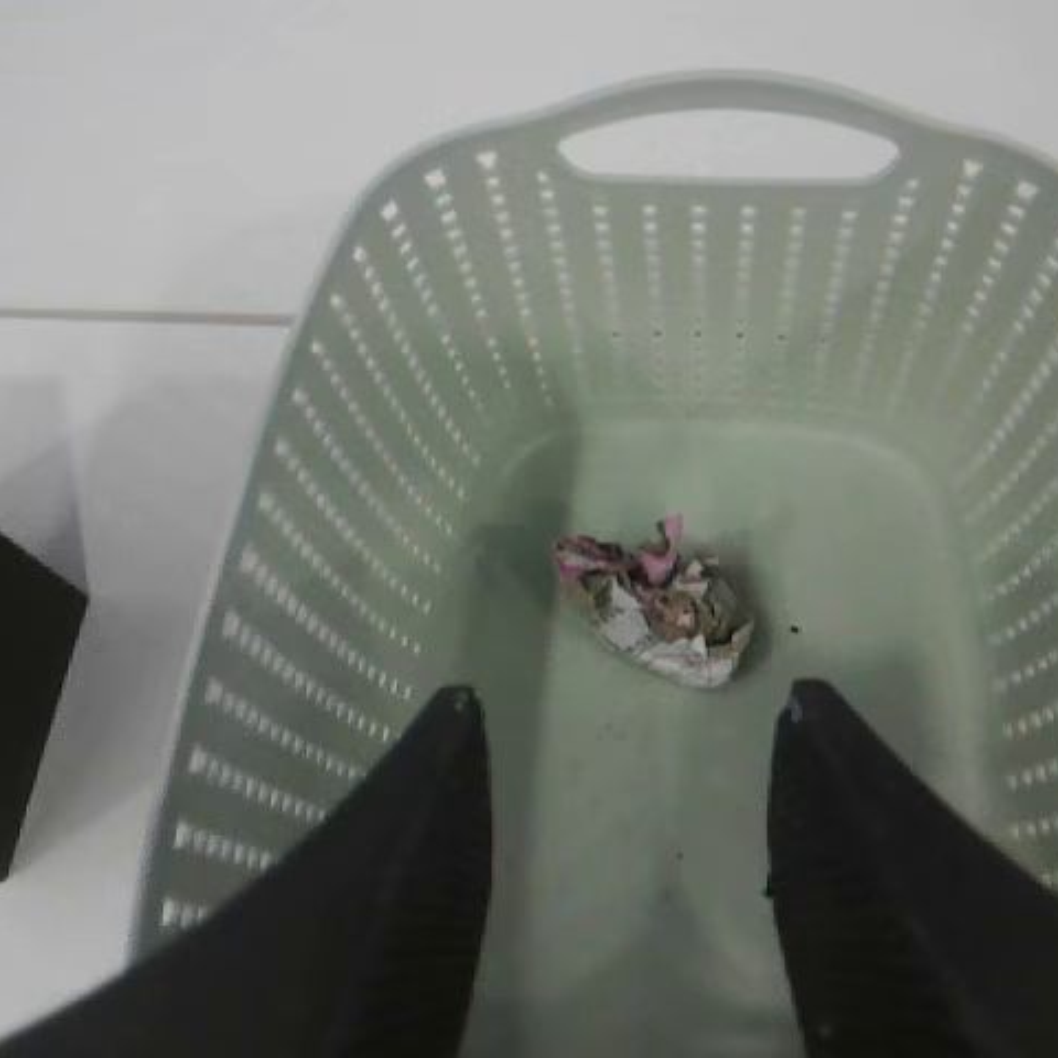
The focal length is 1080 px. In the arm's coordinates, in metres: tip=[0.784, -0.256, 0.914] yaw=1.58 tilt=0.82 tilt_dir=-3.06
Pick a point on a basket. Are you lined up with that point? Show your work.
Basket: pixel (887, 384)
Where the gripper would land, going straight down: (657, 821)
Offset right in the image ≈ 0.058 m
Offset up in the image ≈ 0.099 m
Image right, in the arm's axes = (cos(yaw), sin(yaw)) = (cos(1.58), sin(1.58)) = (-0.009, 1.000)
Image up, in the arm's axes = (-sin(yaw), cos(yaw)) = (-1.000, -0.009)
Move = offset right × image right + offset up × image up = 0.058 × (-0.009, 1.000) + 0.099 × (-1.000, -0.009) = (-0.100, 0.057) m
Goal = tip + move = (0.784, -0.256) + (-0.100, 0.057) = (0.684, -0.199) m
Length of the move = √((-0.100)² + 0.057²) = 0.115 m
Lined up (within 0.02 m)? 0.115 ≥ 0.02, so no
